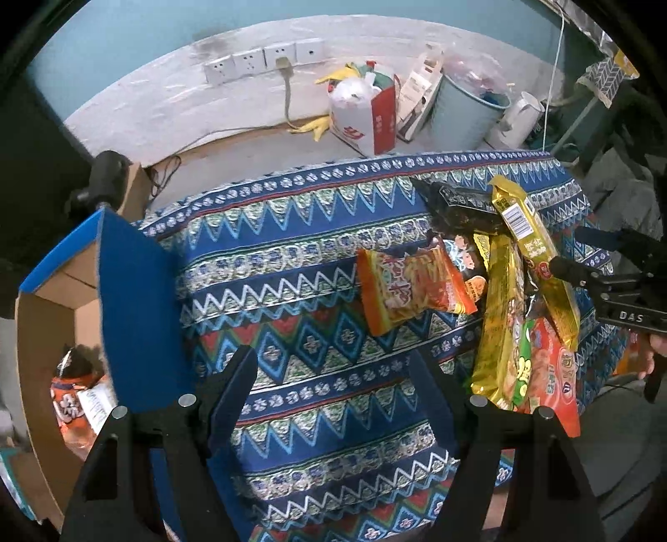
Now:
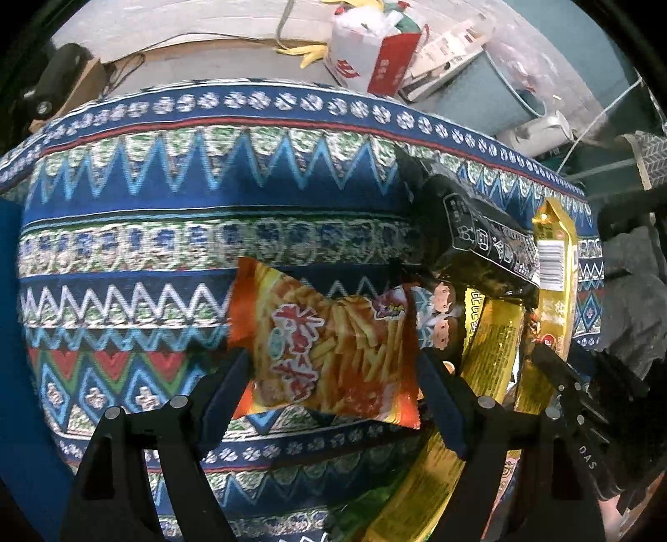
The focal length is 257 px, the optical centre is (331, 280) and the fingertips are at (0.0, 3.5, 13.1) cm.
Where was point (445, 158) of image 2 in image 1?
[437, 174]
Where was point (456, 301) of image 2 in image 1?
[469, 242]
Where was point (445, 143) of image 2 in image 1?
[434, 166]
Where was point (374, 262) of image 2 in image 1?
[420, 238]
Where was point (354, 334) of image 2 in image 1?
[420, 259]
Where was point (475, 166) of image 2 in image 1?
[457, 172]
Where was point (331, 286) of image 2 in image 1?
[403, 255]
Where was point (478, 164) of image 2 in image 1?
[458, 170]
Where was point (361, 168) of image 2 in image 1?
[397, 194]
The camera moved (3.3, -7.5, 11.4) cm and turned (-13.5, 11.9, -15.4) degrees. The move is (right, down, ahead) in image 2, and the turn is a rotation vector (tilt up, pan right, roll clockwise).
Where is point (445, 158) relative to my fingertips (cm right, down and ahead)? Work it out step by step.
Match in image 1: (437, 174)
Lens distortion: too large to triangulate
Depth by eye ≈ 14.6 cm
Right of the camera ≈ 7.7 cm
Down from the camera ≈ -8.2 cm
From the fingertips = (right, down, depth) − fingertips = (7.7, -8.2, 14.6) − (0.0, 3.5, 13.1) = (7.7, -11.7, 1.5) cm
Is that point where the fingertips would close? no
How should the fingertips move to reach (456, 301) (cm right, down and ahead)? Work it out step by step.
Match in image 1: (469, 242)
Lens distortion: large, but it mostly cancels out here
Corrected for the turn = (469, 242) rotated by (13.5, -11.9, 15.4) degrees = (424, 214)
Shift in y = 214 − 301 = -87 px
Pixels from centre = 214 − 280 = -66 px
Depth = (focal length × move down − pixels from centre × move ahead) / shift = (257 × (-7.5) − (-66) × 11.4) / (-87) = (-1927.5 − (-752.4)) / (-87) = -1175.1 / (-87) = 13.5 cm
Right of the camera ≈ 7.2 cm
Down from the camera ≈ 1.3 cm
From the fingertips = (right, down, depth) − fingertips = (7.2, 1.3, 13.5) − (0.0, 3.5, 13.1) = (7.2, -2.2, 0.4) cm
Is that point where the fingertips would close? no
